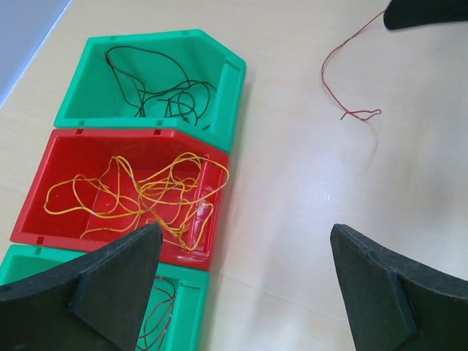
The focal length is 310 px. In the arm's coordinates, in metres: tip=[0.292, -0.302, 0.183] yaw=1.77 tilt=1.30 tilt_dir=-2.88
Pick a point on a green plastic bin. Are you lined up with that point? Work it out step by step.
Green plastic bin: at (94, 103)
Going straight down, the gripper lands at: (290, 278)
Error right in the image ≈ -0.209 m
Error up in the image ≈ 0.195 m
Image right, in the arm's axes = (cos(yaw), sin(yaw)) = (cos(1.77), sin(1.77)) = (-0.198, 0.980)
Image up, in the arm's axes = (-sin(yaw), cos(yaw)) = (-0.980, -0.198)
Move = error right · image right + error up · image up = -0.209 · (-0.198, 0.980) + 0.195 · (-0.980, -0.198) = (-0.150, -0.243) m
New position = tip + move = (0.292, -0.302) + (-0.150, -0.243) = (0.142, -0.545) m
Length of the move = √((-0.150)² + (-0.243)²) = 0.286 m
Lined up (within 0.02 m)? 0.286 ≥ 0.02, so no
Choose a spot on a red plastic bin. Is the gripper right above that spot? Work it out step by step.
Red plastic bin: at (75, 151)
Going straight down, the gripper lands at: (290, 278)
Error right in the image ≈ -0.215 m
Error up in the image ≈ 0.130 m
Image right, in the arm's axes = (cos(yaw), sin(yaw)) = (cos(1.77), sin(1.77)) = (-0.198, 0.980)
Image up, in the arm's axes = (-sin(yaw), cos(yaw)) = (-0.980, -0.198)
Move = error right · image right + error up · image up = -0.215 · (-0.198, 0.980) + 0.130 · (-0.980, -0.198) = (-0.085, -0.236) m
New position = tip + move = (0.292, -0.302) + (-0.085, -0.236) = (0.207, -0.538) m
Length of the move = √((-0.085)² + (-0.236)²) = 0.251 m
Lined up (within 0.02 m)? 0.251 ≥ 0.02, so no
